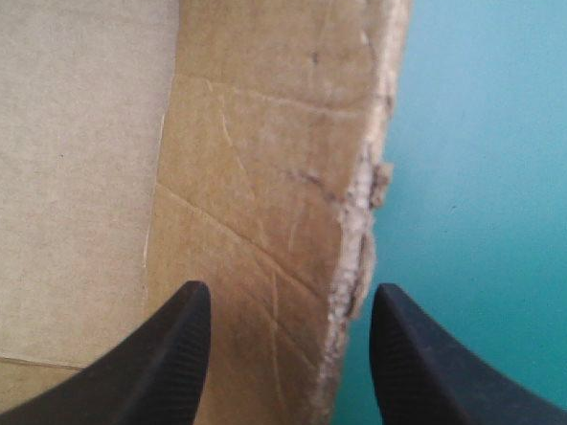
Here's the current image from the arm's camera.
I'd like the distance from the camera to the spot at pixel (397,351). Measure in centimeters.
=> About 9.8 centimeters.
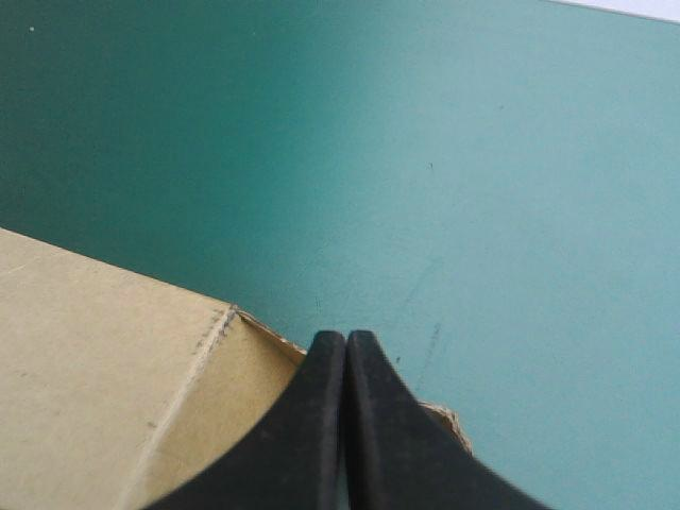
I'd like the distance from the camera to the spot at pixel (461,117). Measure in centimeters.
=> About 47.6 centimeters.
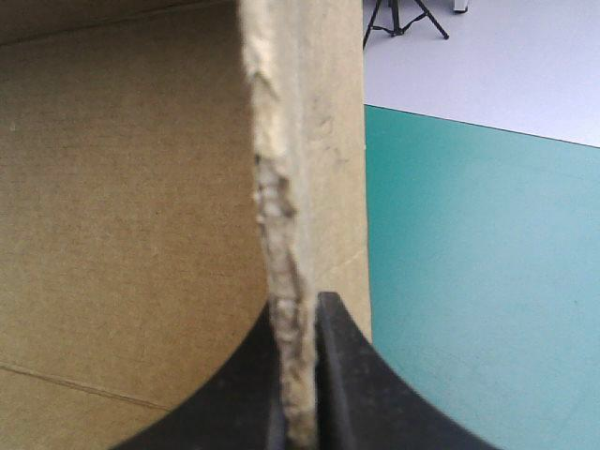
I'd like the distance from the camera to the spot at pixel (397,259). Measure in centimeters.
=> About 55.9 centimeters.
